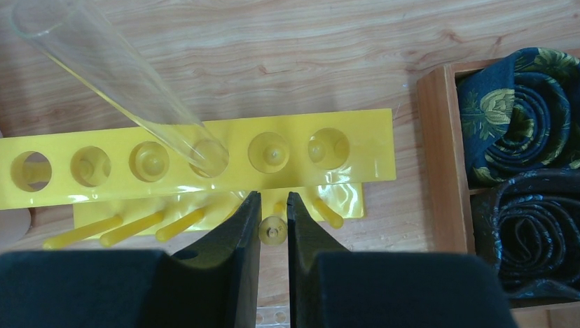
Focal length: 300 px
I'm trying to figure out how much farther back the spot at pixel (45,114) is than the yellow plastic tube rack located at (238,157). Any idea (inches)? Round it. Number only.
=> 4
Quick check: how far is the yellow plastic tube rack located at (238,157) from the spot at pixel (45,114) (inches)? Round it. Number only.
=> 8
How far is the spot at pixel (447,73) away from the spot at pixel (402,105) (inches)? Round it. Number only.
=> 2
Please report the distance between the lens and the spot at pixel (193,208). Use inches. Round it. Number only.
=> 9
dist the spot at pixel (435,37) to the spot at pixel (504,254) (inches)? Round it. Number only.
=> 7
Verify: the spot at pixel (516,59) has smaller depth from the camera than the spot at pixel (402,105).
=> yep
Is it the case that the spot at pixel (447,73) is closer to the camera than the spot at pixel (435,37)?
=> yep
